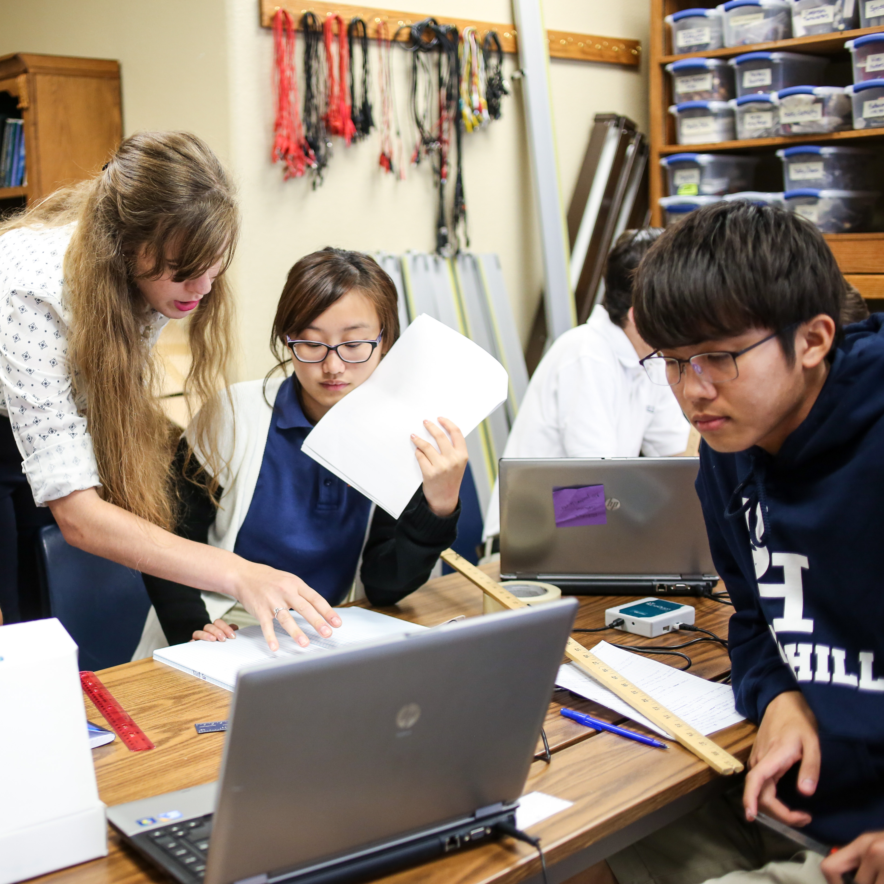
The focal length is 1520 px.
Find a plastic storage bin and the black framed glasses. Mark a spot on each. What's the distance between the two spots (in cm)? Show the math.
Plastic storage bin: at (707, 174), depth ≈ 391.0 cm
Black framed glasses: at (702, 363), depth ≈ 163.1 cm
Offset in the image plane ≈ 90.6 cm
Depth offset = 391.0 − 163.1 = 227.9 cm
Straight-line distance = √(offset in the image plane² + depth offset²) = √(90.6² + 227.9²) = 245.2 cm
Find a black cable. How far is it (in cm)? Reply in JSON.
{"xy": [315, 97], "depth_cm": 338.6}
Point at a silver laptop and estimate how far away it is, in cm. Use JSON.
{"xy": [605, 524], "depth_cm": 213.7}
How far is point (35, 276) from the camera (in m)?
1.980
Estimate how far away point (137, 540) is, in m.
1.943
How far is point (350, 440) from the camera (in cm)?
202.1
